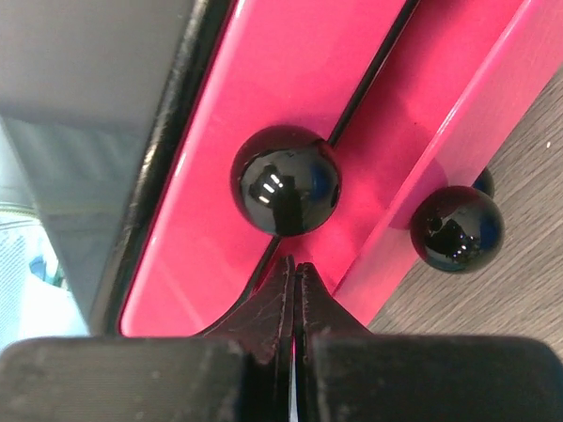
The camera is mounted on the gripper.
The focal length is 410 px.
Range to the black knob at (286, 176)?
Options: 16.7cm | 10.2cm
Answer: 10.2cm
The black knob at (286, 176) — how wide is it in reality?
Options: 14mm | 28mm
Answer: 28mm
